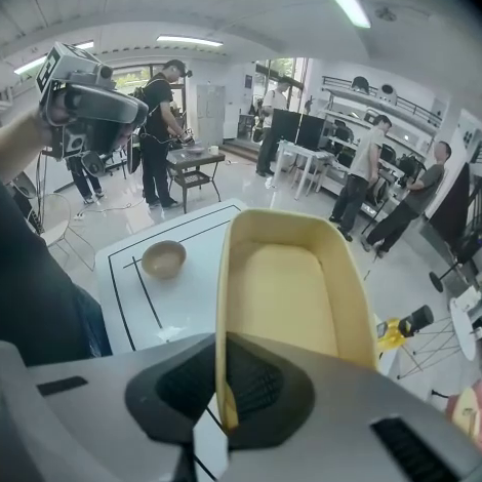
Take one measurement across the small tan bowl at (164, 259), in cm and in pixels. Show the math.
Actual size ≈ 10.5 cm
Edge pixels: (145, 250), (180, 267)
Size in pixels = √((180 − 145)² + (267 − 250)²) = 39 px
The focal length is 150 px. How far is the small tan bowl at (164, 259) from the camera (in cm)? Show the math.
Distance = focal length × actual size ÷ size in pixels = 150 × 10.5 ÷ 39 = 40.4 cm
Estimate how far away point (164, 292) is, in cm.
36.6
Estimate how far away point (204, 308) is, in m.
0.347
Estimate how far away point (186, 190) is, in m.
1.685
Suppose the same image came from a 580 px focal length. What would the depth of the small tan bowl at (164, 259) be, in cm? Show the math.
Distance = focal length × actual size ÷ size in pixels = 580 × 10.5 ÷ 39 = 156.2 cm
